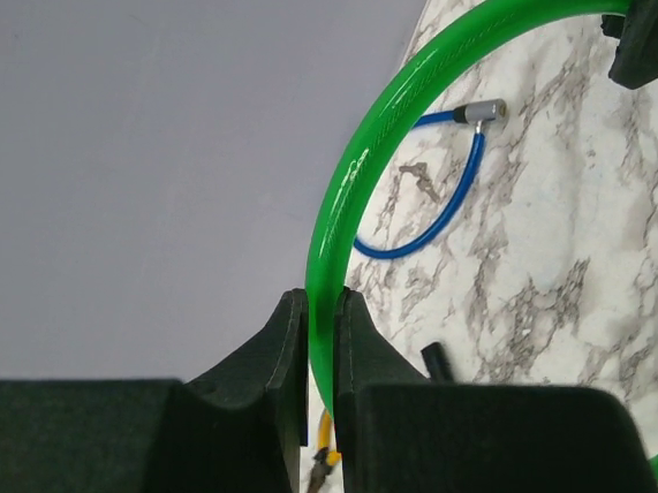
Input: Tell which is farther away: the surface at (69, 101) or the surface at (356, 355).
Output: the surface at (69, 101)
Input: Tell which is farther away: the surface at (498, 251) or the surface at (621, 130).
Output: the surface at (498, 251)
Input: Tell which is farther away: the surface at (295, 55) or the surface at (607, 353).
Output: the surface at (295, 55)
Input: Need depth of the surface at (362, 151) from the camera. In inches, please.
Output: 5.0in
